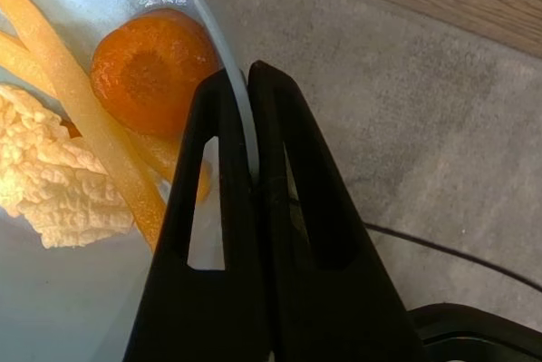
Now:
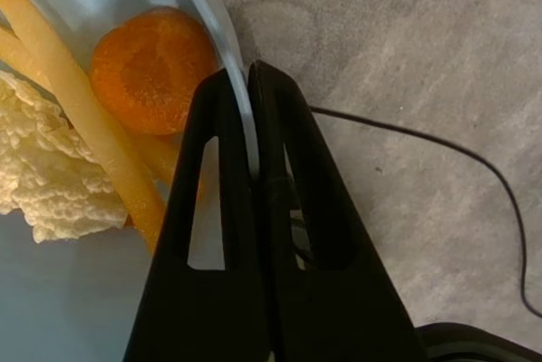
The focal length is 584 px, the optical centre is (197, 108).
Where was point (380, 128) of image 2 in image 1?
[443, 252]
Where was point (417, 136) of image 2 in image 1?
[486, 266]
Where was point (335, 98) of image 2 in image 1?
[393, 215]
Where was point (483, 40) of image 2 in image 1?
[541, 161]
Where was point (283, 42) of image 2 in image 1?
[338, 151]
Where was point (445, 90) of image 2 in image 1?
[508, 214]
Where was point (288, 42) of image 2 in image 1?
[343, 151]
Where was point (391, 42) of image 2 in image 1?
[444, 157]
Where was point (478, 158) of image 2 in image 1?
out of view
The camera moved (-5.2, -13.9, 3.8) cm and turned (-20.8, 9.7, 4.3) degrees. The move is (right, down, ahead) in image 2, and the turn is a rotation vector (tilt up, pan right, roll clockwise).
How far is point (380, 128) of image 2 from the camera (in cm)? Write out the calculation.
In image 1: (443, 252)
Lens distortion: small
With the camera's turn undone = (443, 252) rotated by (20.8, -9.7, -4.3) degrees = (331, 21)
Disparity in y = 21 - 128 = -107 px
Pixels from centre = 21 - 108 = -87 px
Depth = (focal length * move down - pixels from centre * move ahead) / disparity = (584 * (-13.9) - (-87) * 3.8) / (-107) = (-8117.6 - (-330.6)) / (-107) = -7787 / (-107) = 72.8 cm
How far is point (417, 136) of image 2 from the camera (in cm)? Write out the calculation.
In image 1: (486, 266)
Lens distortion: small
With the camera's turn undone = (486, 266) rotated by (20.8, -9.7, -4.3) degrees = (368, 30)
Disparity in y = 30 - 136 = -106 px
Pixels from centre = 30 - 108 = -78 px
Depth = (focal length * move down - pixels from centre * move ahead) / disparity = (584 * (-13.9) - (-78) * 3.8) / (-106) = (-8117.6 - (-296.4)) / (-106) = -7821.2 / (-106) = 73.8 cm
